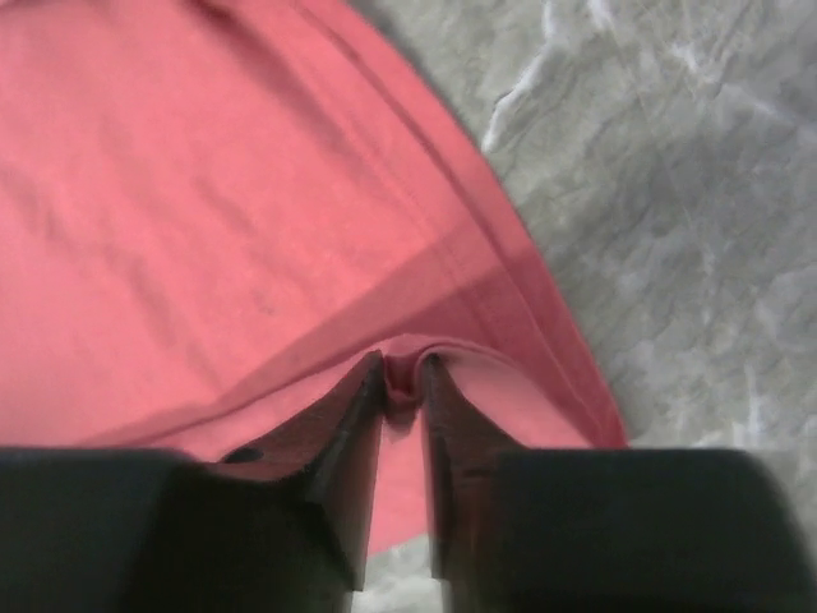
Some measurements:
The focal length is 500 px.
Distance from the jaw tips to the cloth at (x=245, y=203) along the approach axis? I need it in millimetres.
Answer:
89
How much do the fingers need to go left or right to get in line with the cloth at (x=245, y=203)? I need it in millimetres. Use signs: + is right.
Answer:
-70
